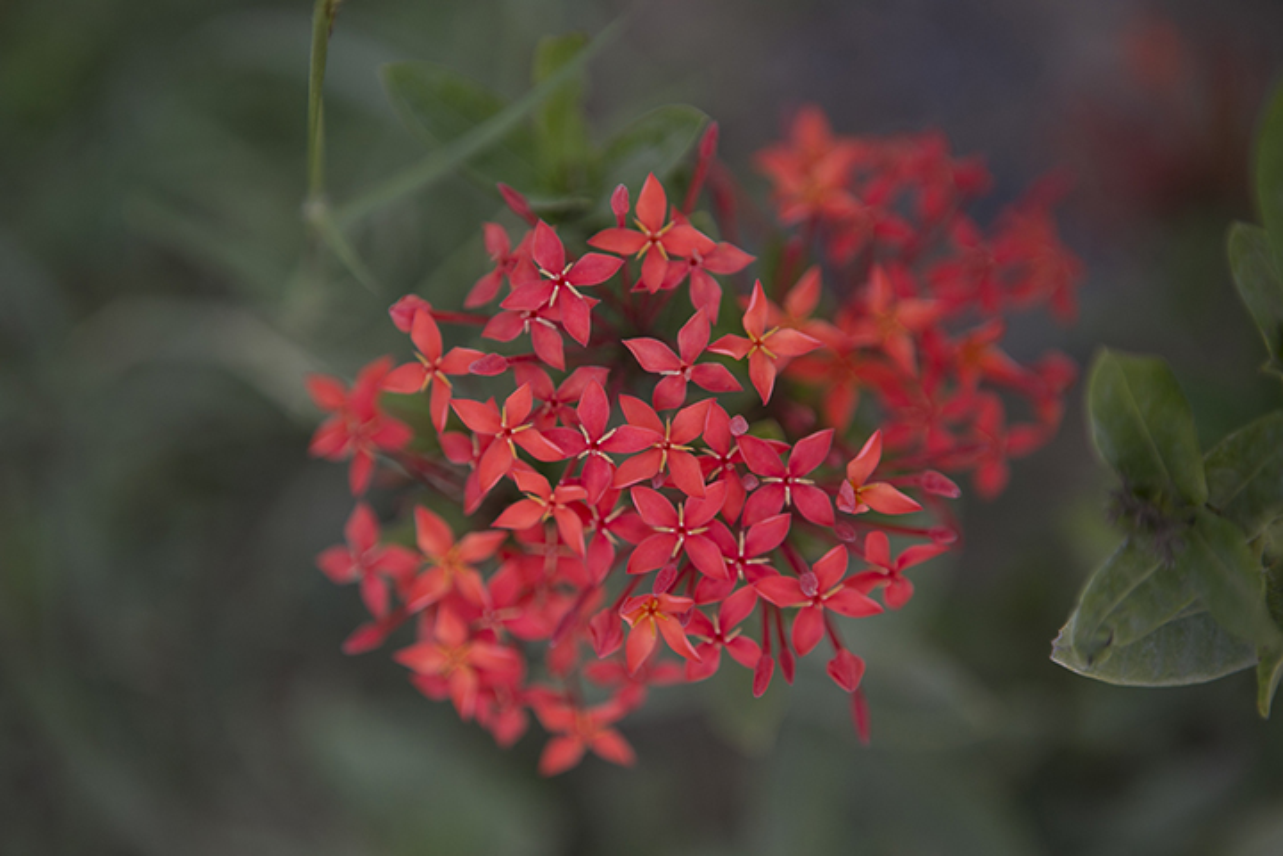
Need depth of the small red flower near x=355, y=421 from the camera. Use inches. Roughly is fine. Answer in JSON.
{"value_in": 7}

